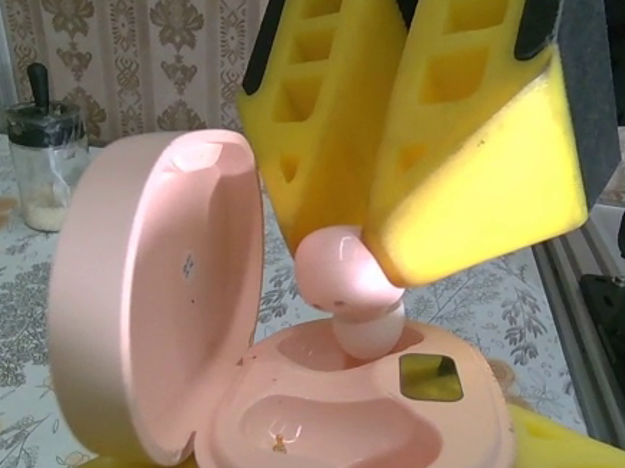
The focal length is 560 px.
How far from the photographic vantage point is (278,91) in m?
0.107

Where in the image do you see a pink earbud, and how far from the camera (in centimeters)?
[346,286], 8.1 centimeters

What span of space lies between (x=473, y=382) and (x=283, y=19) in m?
0.081

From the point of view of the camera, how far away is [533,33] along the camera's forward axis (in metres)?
0.078

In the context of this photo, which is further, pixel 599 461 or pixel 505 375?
pixel 505 375

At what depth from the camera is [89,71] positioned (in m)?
0.750

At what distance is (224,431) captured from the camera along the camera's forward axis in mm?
65

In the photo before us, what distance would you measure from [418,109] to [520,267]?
495 mm

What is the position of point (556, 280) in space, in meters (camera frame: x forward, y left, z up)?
(0.527, -0.237, -0.045)

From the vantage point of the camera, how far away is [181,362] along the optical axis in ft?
0.238

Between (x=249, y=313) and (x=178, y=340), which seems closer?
(x=178, y=340)

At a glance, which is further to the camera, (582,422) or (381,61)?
(582,422)

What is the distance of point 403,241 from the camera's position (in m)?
0.082

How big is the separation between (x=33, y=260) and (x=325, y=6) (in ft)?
1.521

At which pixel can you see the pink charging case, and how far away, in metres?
(361, 458), 0.067 metres

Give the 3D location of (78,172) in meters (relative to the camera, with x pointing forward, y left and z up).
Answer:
(0.534, 0.217, 0.057)

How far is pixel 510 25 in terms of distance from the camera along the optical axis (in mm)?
81

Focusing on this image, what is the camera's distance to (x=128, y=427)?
0.056 meters

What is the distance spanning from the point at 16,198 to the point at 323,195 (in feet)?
1.943
